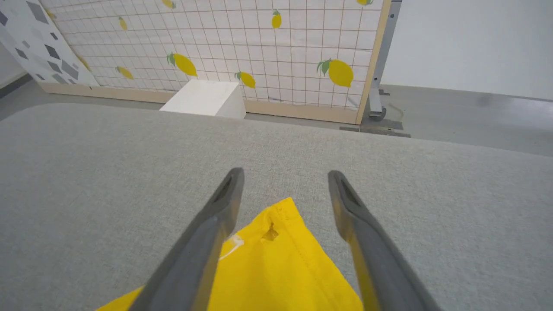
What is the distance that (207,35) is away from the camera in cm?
72.3

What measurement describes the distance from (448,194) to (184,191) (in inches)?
10.51

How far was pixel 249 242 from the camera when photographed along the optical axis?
174 millimetres

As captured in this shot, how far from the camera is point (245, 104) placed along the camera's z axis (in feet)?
2.959

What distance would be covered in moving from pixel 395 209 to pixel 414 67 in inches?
31.53

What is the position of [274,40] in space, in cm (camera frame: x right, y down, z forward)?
(-0.8, -36.3, 67.8)

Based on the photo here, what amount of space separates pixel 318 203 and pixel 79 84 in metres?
1.491

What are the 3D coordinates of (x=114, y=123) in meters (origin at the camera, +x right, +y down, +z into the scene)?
(-0.261, -0.049, 0.336)

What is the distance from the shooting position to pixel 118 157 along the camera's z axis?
0.890 ft

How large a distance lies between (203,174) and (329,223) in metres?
0.144

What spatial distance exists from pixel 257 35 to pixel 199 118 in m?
0.472

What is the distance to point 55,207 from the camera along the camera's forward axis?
0.221 m

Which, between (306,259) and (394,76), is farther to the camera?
(394,76)

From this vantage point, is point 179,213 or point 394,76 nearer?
point 179,213

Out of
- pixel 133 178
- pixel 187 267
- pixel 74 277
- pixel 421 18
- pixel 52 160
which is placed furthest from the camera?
pixel 421 18

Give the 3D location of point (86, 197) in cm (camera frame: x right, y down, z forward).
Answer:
(-20.9, 4.7, 22.7)

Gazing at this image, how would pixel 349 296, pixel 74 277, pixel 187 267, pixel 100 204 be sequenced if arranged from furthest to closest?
pixel 100 204
pixel 74 277
pixel 349 296
pixel 187 267

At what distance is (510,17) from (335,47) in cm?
53.7

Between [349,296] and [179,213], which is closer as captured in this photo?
[349,296]

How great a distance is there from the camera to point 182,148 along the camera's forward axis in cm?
27.6

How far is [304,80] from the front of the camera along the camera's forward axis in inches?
29.54

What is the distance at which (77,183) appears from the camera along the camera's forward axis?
0.243m

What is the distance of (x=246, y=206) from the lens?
207mm
